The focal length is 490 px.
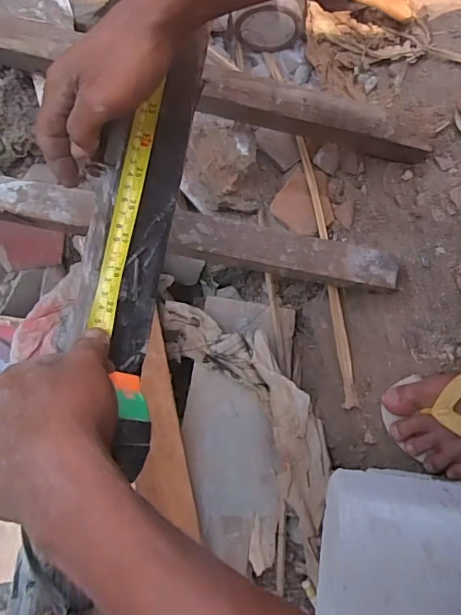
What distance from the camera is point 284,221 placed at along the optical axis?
1.936ft

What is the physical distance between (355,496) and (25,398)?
0.238 metres

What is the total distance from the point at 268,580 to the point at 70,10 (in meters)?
0.720

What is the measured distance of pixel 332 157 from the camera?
2.004ft

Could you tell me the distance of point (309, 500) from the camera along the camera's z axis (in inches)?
20.84

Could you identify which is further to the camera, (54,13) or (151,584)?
(54,13)

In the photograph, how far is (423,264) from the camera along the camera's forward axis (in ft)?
1.745

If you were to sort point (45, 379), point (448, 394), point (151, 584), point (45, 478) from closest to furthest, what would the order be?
1. point (151, 584)
2. point (45, 478)
3. point (45, 379)
4. point (448, 394)

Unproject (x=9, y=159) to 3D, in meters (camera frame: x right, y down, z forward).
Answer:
(-0.275, -0.191, 0.613)

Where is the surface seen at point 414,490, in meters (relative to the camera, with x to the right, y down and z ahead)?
(0.146, 0.139, 0.391)

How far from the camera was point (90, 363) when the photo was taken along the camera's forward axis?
28.8 centimetres

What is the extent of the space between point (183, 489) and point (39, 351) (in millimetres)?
218

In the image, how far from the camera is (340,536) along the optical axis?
1.169 ft

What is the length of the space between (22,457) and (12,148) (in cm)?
46.6

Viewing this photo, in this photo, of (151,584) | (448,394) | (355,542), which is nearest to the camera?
(151,584)

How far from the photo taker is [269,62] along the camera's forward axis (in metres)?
0.652

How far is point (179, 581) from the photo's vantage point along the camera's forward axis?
0.212 m

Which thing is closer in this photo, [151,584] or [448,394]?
[151,584]

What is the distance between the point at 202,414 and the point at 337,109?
1.242ft

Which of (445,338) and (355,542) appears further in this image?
(445,338)

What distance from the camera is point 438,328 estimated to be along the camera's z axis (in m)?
0.521

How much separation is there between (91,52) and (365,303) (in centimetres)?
39.7

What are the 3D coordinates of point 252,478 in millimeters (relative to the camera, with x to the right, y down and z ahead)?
(29, 188, 580)
